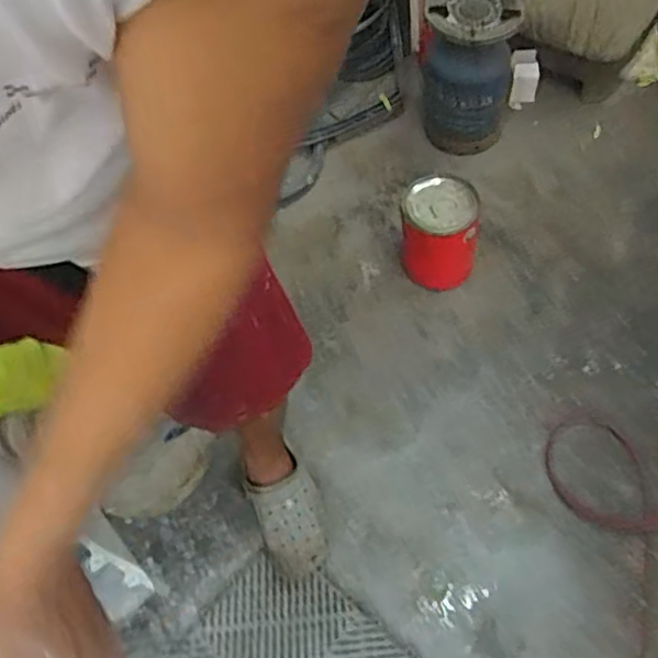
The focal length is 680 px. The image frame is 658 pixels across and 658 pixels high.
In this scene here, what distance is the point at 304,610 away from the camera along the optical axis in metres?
1.20

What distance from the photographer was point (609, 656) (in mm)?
1141

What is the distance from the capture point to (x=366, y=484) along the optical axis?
1327mm

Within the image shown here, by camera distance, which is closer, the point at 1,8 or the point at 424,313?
the point at 1,8

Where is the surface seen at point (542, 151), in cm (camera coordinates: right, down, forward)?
(55.8, -46.4, 167.8)

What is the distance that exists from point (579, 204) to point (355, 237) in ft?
1.89

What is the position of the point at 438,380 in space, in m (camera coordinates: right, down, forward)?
(0.233, 0.102, 1.397)

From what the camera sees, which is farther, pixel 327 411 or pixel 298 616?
pixel 327 411

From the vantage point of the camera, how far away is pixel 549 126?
1.69 meters

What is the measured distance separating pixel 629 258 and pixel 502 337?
0.43 meters

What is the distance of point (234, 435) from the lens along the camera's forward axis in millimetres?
1332

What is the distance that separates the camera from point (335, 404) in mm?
1411

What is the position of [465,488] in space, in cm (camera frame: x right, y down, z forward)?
(26.6, 29.8, 130.1)

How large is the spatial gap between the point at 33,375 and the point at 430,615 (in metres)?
0.77

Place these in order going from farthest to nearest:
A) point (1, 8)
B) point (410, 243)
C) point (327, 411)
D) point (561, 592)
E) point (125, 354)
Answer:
point (410, 243) → point (327, 411) → point (561, 592) → point (125, 354) → point (1, 8)

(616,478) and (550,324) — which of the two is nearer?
(616,478)

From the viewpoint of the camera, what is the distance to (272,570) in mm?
1246

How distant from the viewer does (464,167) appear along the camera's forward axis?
1.67 m

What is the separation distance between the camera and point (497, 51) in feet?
4.97

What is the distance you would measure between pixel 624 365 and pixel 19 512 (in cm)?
123.3

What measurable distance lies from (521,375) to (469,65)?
0.71m

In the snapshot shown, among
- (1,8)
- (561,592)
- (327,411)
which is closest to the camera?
(1,8)

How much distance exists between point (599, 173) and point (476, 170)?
0.33 m
